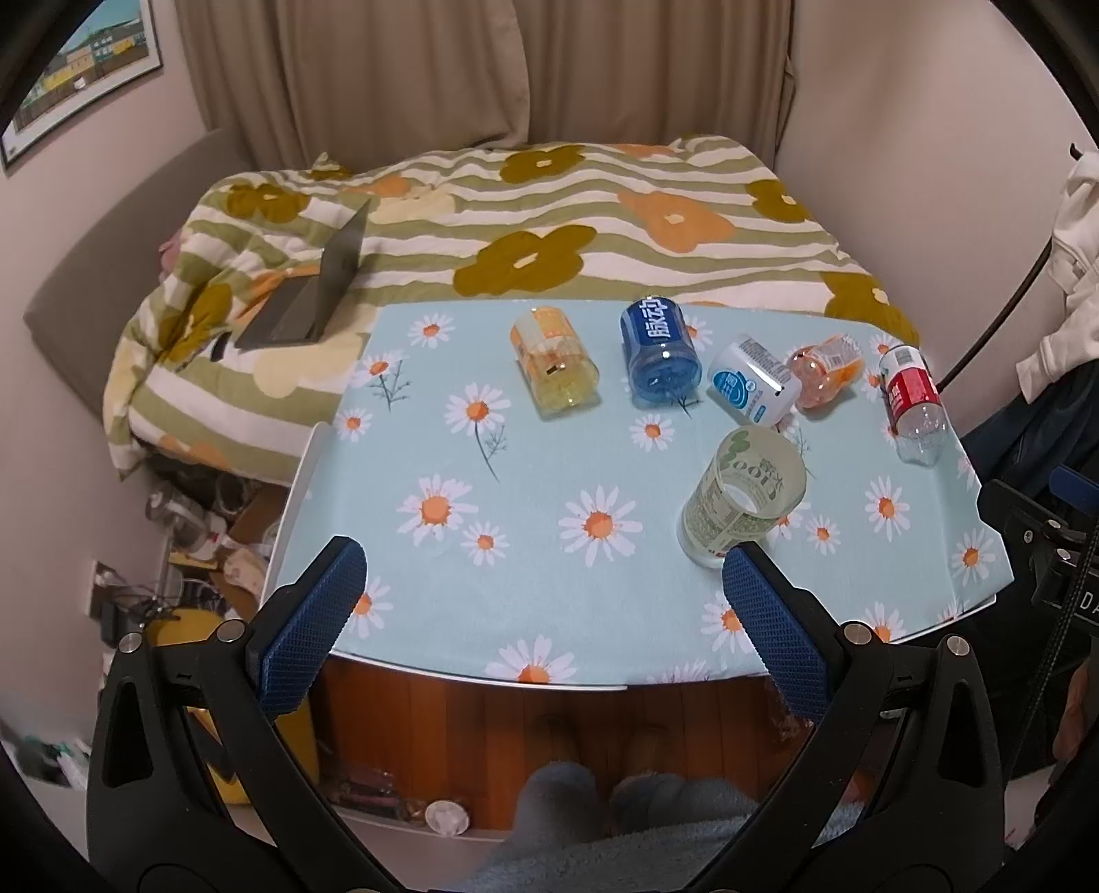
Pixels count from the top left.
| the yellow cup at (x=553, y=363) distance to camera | 13.7 in |
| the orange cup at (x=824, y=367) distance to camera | 13.2 in |
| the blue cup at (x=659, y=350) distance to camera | 13.7 in |
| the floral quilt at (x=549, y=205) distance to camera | 37.3 in |
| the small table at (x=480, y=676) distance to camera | 10.1 in |
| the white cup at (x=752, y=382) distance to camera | 13.3 in |
